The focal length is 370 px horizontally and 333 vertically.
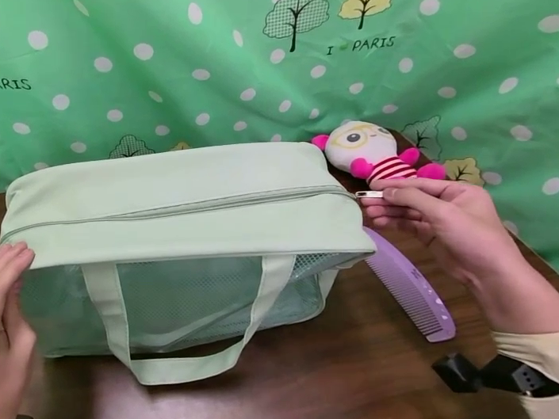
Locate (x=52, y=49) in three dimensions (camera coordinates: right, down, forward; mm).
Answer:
(-302, -243, 432)

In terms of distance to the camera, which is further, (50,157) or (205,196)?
(50,157)

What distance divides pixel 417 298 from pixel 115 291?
42.0 centimetres

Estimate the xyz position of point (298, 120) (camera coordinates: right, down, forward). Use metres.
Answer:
(0.036, -0.194, 0.748)

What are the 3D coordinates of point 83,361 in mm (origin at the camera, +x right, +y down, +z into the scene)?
(-241, 215, 434)

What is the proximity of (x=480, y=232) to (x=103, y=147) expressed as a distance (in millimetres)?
551

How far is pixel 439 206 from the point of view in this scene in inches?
13.49

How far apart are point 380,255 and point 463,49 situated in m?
0.358

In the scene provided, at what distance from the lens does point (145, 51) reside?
455 mm

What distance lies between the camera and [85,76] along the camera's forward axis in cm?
48.9

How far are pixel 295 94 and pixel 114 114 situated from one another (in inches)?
12.84

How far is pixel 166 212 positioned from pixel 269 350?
260 mm

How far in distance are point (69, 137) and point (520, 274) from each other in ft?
1.928

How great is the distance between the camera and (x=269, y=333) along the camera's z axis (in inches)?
19.67

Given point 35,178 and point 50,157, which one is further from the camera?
point 50,157

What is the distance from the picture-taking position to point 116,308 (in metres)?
0.304

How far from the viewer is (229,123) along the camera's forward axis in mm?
674

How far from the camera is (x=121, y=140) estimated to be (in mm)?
620

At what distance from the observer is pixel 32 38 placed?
408mm

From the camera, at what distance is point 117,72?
1.678 feet
